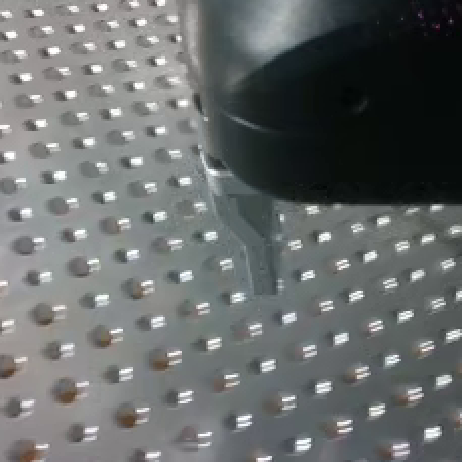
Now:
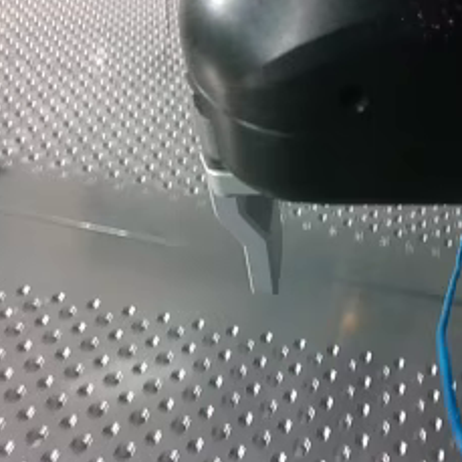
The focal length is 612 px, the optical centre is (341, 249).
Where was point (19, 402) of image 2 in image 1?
out of view
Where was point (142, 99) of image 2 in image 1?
out of view
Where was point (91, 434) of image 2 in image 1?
out of view
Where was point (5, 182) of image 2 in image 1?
out of view
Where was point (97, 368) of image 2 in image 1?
out of view
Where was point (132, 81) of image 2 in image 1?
out of view
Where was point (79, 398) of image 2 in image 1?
out of view
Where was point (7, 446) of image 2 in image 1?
out of view
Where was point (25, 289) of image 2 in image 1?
out of view
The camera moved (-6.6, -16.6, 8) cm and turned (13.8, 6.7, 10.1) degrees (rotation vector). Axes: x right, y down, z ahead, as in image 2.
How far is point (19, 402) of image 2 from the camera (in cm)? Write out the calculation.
Match in image 1: out of view, so can't triangulate
Depth: about 29.2 cm
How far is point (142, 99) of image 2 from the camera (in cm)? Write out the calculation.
Match in image 1: out of view, so can't triangulate
Depth: about 56.9 cm
